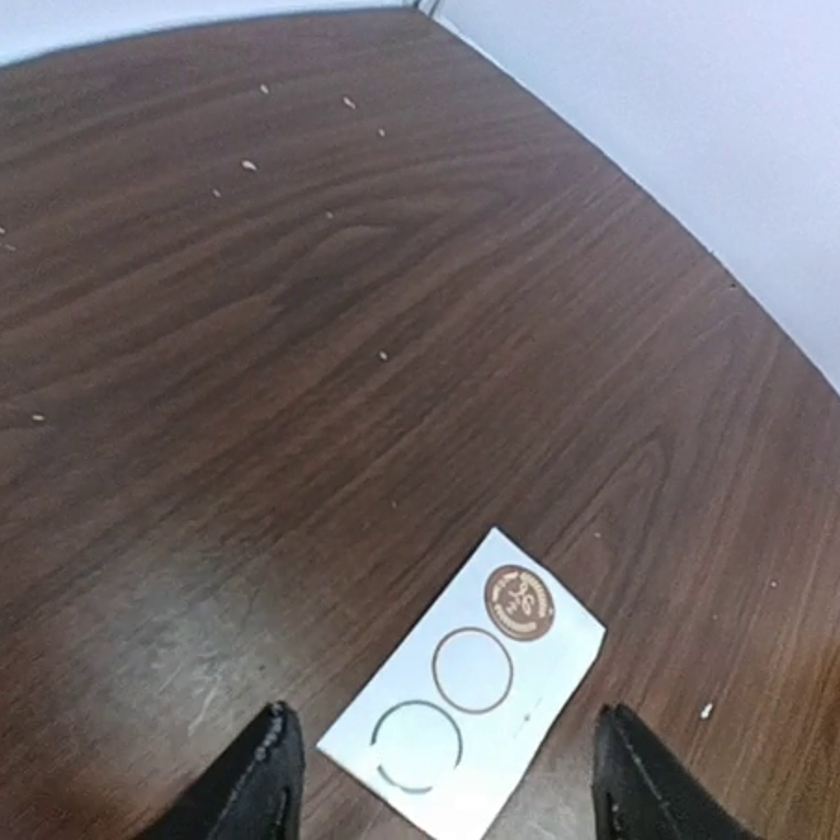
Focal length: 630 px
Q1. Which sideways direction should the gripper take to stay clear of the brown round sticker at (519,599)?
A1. left

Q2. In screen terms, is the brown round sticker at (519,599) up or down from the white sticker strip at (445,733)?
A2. up

